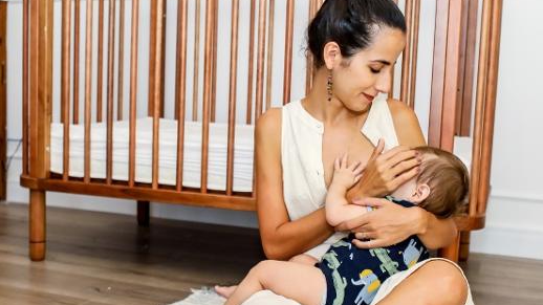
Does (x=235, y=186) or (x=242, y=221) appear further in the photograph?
(x=242, y=221)

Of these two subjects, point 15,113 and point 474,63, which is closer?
point 474,63

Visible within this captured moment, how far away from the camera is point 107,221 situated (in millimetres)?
2712

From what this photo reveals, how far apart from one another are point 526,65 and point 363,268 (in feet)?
4.61

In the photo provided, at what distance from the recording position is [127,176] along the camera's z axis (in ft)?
6.30

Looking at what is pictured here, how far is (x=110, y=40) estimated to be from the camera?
1.94 meters

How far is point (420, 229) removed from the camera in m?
1.19

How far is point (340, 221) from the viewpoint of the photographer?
1212 mm

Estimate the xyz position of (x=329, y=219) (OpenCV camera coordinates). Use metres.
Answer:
(0.10, 0.12, 1.22)

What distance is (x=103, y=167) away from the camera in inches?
76.9

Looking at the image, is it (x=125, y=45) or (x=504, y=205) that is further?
(x=125, y=45)

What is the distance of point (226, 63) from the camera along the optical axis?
2.70 meters

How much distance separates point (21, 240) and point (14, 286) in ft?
1.93

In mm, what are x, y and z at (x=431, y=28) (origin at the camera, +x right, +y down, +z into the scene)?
(556, -430, 2389)

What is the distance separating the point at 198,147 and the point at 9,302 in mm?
606

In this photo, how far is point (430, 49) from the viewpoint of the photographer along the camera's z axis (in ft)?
7.89

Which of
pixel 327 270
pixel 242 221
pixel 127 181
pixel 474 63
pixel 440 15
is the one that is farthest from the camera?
pixel 242 221

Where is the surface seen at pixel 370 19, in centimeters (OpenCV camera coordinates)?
(18, -24, 123)

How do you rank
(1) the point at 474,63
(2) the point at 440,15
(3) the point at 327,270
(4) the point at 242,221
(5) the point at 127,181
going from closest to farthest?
1. (3) the point at 327,270
2. (2) the point at 440,15
3. (5) the point at 127,181
4. (1) the point at 474,63
5. (4) the point at 242,221

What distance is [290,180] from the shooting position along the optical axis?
53.8 inches

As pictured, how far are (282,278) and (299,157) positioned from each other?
0.27m

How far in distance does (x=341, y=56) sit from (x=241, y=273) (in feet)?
3.10

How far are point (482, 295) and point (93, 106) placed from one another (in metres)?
1.85
